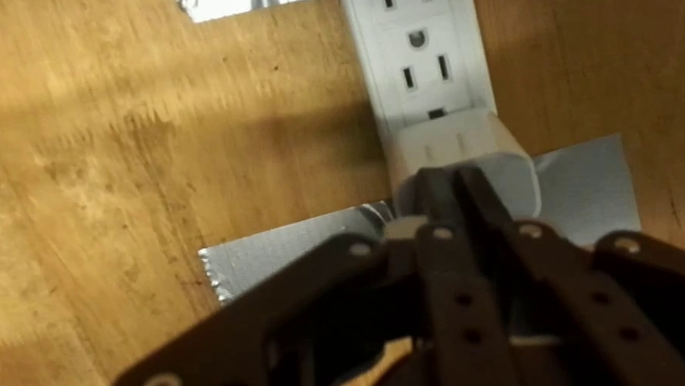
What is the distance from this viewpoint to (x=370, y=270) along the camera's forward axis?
0.12 metres

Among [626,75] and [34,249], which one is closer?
[626,75]

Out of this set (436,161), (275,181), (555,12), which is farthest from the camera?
(275,181)

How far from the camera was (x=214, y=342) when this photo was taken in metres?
0.09

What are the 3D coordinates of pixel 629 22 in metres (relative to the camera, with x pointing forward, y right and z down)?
(0.215, 0.111, -0.066)

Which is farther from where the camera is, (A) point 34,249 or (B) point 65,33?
(A) point 34,249

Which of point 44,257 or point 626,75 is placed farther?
point 44,257

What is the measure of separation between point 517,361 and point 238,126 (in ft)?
0.54

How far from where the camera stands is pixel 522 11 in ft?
0.70

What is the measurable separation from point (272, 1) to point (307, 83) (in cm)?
3.3

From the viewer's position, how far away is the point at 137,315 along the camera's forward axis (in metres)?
0.26

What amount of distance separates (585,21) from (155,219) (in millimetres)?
193

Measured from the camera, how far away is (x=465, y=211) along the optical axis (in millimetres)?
162

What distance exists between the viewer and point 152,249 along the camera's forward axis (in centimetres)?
24.9

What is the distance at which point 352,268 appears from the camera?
4.48 inches

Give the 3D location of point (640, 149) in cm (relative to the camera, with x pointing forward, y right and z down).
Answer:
(23.2, 12.5, -1.8)

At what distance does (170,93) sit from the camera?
0.23m

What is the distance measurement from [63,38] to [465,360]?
0.20m

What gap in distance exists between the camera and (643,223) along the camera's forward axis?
24.2cm

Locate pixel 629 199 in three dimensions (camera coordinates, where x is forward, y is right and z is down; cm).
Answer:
(23.9, 12.3, 0.3)

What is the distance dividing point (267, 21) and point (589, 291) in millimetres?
160

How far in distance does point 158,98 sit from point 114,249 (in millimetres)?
71

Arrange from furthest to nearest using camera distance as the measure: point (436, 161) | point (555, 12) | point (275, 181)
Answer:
point (275, 181) > point (555, 12) > point (436, 161)
